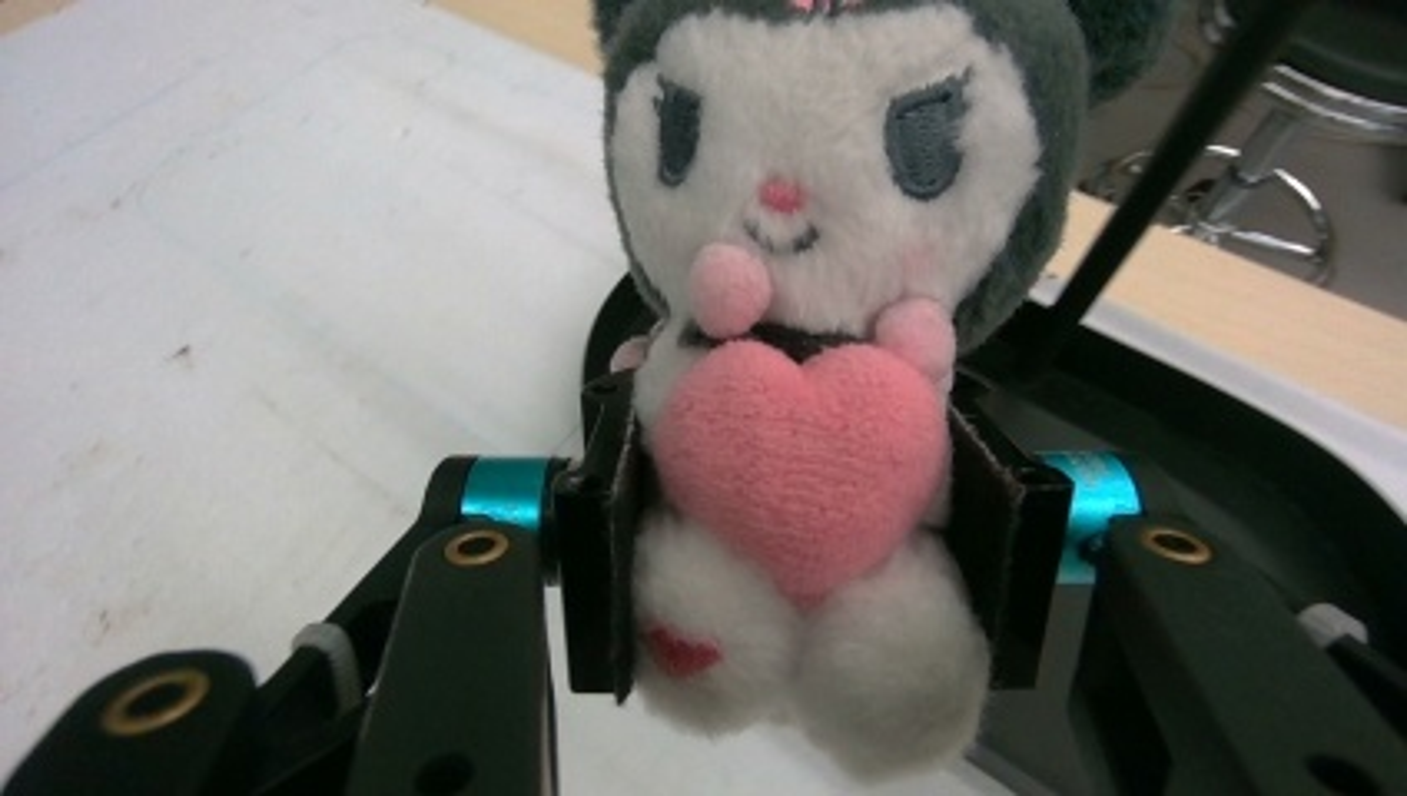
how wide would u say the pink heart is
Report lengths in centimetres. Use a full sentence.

The pink heart is roughly 2.9 centimeters across.

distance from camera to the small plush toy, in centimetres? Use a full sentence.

Along the camera's viewing axis, the small plush toy is 7.9 centimeters out.

